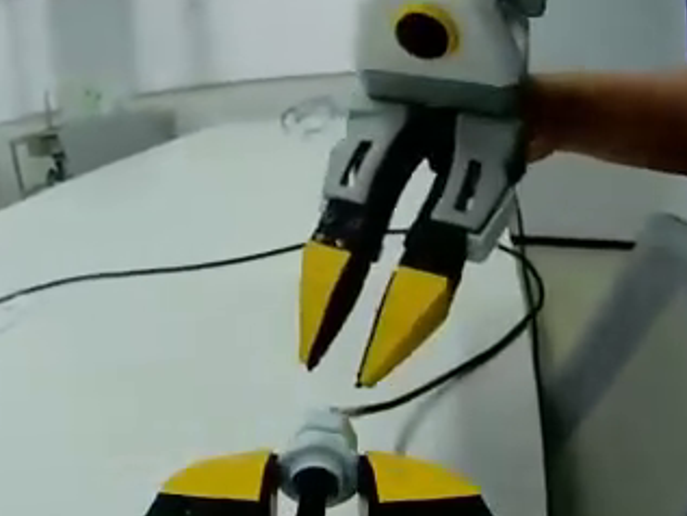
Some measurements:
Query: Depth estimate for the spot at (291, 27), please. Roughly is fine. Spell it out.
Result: two hundred thirty-six centimetres
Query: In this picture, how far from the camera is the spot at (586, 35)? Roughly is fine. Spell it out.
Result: one hundred ninety-seven centimetres
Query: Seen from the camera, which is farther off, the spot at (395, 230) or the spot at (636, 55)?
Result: the spot at (636, 55)
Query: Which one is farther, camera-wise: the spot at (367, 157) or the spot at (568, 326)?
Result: the spot at (568, 326)
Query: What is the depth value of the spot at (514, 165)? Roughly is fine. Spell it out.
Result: nineteen centimetres
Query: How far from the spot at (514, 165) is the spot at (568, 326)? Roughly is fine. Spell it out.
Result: one hundred eighty-one centimetres
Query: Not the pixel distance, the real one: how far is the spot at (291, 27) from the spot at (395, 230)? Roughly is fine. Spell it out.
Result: two hundred fifteen centimetres
